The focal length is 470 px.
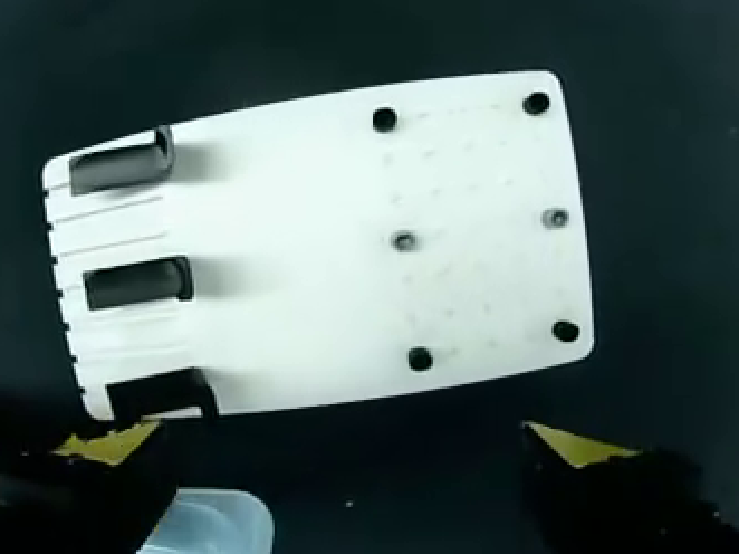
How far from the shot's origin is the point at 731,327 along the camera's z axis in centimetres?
25.1

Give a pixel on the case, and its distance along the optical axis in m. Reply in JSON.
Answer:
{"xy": [197, 548], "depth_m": 0.093}

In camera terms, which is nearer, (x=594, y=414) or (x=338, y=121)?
(x=338, y=121)

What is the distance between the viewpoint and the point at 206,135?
0.226m

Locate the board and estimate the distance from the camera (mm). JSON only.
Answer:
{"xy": [338, 244], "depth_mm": 233}

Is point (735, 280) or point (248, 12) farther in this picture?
point (735, 280)

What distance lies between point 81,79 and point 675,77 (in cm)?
36.8

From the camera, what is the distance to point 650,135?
236 millimetres

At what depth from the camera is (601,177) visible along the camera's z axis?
239mm

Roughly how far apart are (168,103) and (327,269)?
0.128m

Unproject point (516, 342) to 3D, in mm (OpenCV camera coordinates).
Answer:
(78, 35, 241)

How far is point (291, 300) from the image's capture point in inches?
9.30

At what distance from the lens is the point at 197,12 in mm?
225

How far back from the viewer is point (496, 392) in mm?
251

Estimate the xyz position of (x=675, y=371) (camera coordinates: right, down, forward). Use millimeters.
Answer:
(197, 63, 254)

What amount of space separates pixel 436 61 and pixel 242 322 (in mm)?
172

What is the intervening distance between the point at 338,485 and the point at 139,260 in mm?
171

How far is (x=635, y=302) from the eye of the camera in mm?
247
